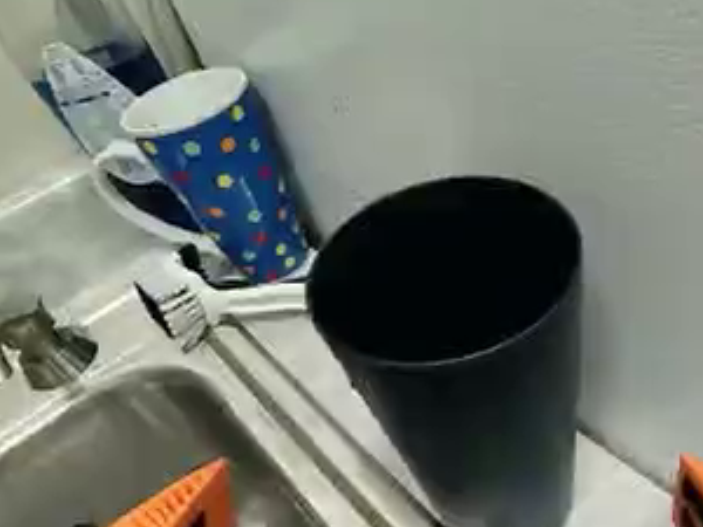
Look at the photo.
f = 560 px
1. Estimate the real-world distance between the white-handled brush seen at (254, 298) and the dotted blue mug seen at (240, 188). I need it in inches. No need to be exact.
3
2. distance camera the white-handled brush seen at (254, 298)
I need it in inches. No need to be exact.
17
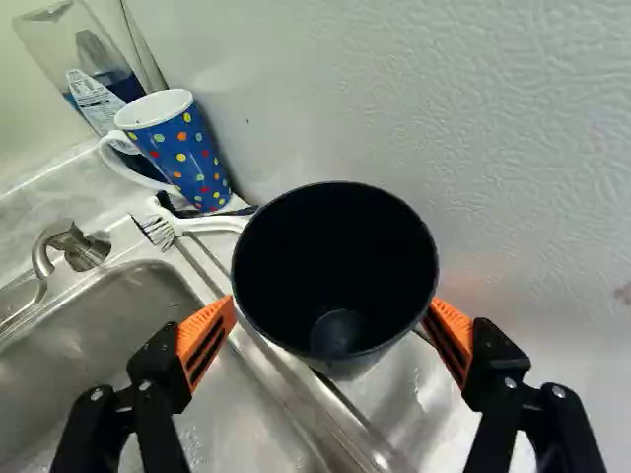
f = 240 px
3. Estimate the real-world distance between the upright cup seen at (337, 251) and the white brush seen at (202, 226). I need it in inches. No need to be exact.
9
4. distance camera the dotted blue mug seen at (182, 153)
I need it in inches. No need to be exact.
11
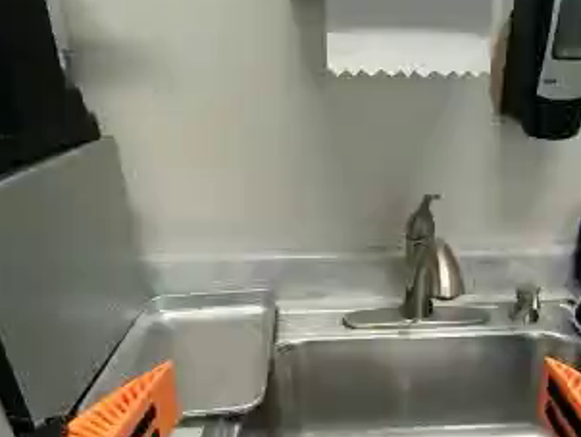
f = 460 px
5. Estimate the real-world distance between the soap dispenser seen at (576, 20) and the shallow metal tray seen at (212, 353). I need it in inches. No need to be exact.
28
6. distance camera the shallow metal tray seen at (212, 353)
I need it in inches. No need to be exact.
29
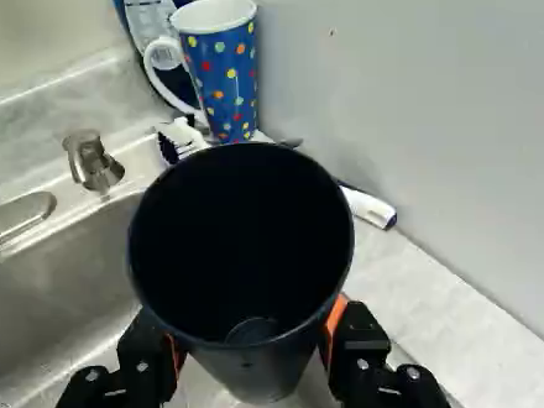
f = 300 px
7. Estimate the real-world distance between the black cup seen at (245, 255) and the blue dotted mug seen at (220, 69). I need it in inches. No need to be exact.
9
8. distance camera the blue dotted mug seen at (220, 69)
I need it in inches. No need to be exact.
13
